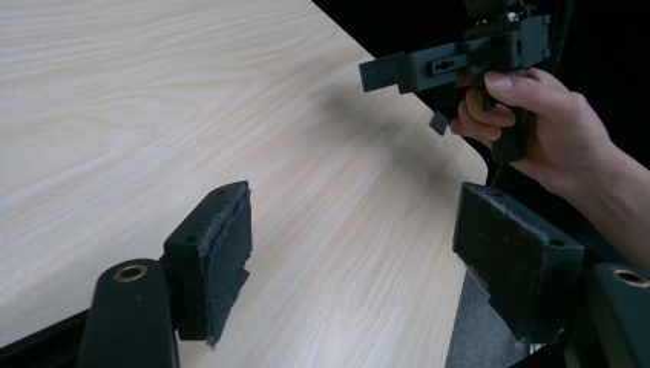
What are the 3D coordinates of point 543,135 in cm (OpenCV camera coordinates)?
(17.0, -3.8, 25.7)

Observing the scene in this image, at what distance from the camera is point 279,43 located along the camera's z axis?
325 millimetres

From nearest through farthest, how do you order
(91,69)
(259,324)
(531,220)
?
(531,220)
(259,324)
(91,69)

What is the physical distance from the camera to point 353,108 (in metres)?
0.329

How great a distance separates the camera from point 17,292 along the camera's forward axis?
126 mm

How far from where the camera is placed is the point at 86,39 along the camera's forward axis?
8.27 inches

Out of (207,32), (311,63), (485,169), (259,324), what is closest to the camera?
(259,324)

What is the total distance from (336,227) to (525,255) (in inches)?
6.30

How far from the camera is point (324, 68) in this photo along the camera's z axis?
34.4 centimetres

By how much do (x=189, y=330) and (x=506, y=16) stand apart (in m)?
0.285

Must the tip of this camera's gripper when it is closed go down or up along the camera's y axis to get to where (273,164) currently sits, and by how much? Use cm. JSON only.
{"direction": "up", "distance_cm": 2.1}

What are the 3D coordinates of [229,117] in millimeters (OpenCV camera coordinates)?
(-68, -47, 235)

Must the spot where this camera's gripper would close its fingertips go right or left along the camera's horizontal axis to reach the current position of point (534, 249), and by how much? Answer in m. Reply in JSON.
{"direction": "right", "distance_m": 0.034}

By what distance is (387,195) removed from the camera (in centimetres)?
27.6

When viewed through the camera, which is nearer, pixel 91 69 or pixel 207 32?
pixel 91 69

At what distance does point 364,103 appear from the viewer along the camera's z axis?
0.345 metres

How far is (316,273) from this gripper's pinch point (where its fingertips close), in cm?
9.8

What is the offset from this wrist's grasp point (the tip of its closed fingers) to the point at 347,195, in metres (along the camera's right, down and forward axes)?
(0.007, 0.001, 0.138)

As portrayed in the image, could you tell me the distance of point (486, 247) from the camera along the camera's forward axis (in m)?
0.085

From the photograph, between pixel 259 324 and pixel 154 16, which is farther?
pixel 154 16

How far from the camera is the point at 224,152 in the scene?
0.708 ft

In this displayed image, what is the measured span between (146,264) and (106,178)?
0.420 ft

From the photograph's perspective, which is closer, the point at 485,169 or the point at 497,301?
the point at 497,301

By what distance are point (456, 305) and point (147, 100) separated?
255mm

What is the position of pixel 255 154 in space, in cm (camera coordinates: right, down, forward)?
(-4.8, -2.1, 22.8)

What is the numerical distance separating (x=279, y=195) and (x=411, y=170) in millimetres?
150

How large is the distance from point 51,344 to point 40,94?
0.175m
